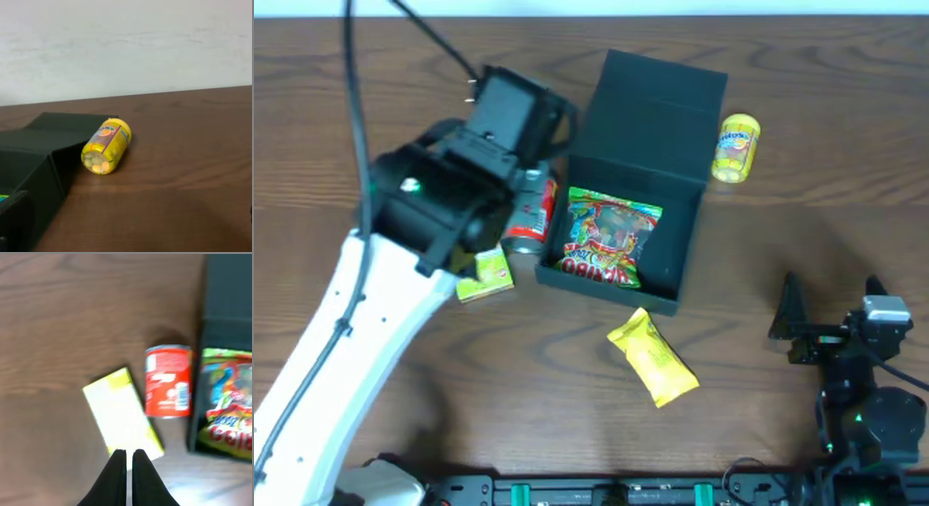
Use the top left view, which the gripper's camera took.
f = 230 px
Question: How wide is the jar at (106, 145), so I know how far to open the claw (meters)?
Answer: approx. 0.055 meters

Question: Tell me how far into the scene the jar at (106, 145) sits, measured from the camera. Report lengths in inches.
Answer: approx. 13.0 inches

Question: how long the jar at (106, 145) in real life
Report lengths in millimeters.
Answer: approx. 96 millimeters

